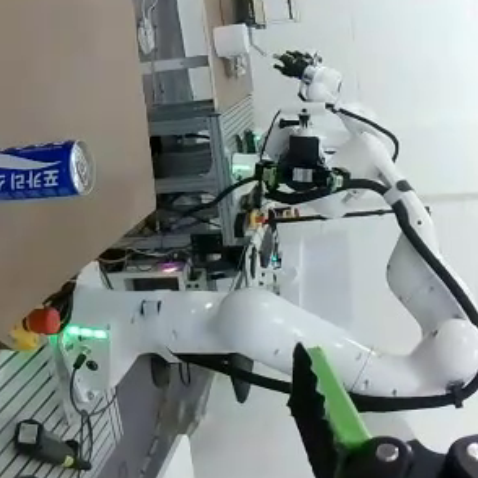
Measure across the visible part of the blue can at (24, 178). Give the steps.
True span ≈ 4.9 cm
Edge pixels: (23, 147), (26, 199)
Span in the image = √((26 - 23)² + (199 - 147)²) = 52 px
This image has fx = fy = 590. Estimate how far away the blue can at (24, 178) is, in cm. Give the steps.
Distance = focal length × true span / span in the image = 590 × 4.9 / 52 = 55.6 cm
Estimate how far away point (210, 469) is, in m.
3.520
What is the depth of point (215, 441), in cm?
381.3
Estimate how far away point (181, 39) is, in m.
4.351
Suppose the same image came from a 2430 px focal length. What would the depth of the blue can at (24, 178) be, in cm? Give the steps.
Distance = focal length × true span / span in the image = 2430 × 4.9 / 52 = 229.0 cm
